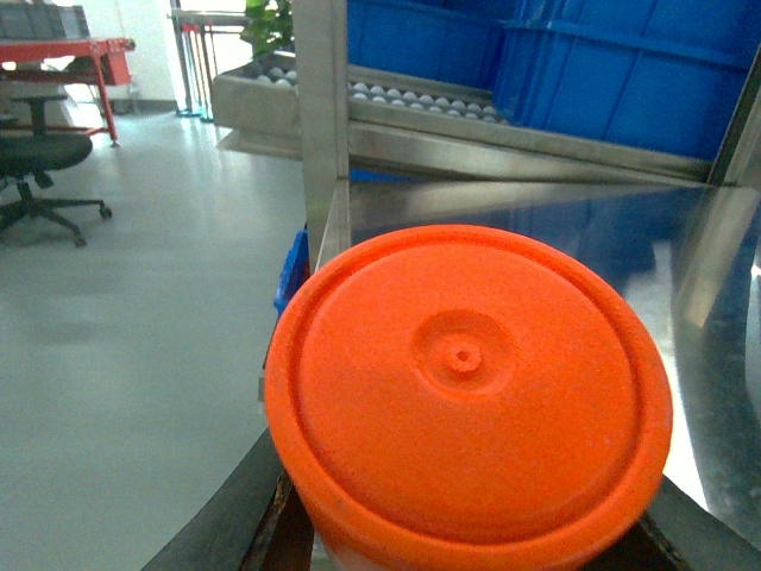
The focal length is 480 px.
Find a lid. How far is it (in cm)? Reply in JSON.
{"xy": [469, 399], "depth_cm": 6.4}
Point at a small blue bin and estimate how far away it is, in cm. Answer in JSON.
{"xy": [466, 60], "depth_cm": 114.9}
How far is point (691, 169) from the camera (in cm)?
75.7
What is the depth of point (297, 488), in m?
0.061
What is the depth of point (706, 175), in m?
0.759
